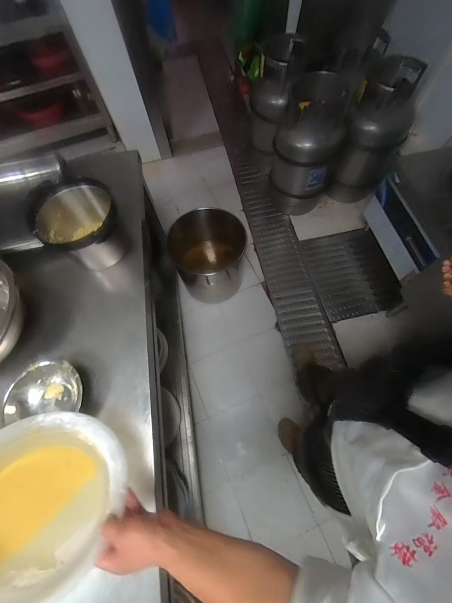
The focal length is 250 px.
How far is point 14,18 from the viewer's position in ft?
3.888

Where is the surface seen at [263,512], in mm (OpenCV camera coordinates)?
(164, 920, 1082)

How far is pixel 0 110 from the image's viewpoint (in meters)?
1.566

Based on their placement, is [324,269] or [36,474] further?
[324,269]

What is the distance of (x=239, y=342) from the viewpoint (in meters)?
1.381

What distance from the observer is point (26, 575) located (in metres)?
0.391

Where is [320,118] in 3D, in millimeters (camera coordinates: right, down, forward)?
(436, -848, 1150)

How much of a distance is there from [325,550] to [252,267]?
1347 mm

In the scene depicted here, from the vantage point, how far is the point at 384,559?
0.175 metres

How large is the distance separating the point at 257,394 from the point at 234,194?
1.295 metres

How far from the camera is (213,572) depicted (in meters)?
0.333

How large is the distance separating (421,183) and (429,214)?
0.158 meters

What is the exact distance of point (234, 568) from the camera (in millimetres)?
332

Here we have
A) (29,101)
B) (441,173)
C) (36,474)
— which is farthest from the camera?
(29,101)

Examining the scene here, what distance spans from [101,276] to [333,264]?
4.054 feet

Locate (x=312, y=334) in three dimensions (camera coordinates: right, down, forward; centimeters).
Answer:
(47.2, 18.1, 135.9)

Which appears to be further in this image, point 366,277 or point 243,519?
point 366,277

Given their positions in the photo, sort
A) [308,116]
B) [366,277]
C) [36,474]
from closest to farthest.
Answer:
[36,474] < [308,116] < [366,277]

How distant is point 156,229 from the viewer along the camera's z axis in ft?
4.027

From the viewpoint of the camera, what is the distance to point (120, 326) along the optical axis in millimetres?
692

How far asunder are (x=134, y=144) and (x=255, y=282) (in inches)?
48.71

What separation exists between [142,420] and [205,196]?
155.0 cm

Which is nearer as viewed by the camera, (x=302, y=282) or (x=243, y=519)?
(x=243, y=519)
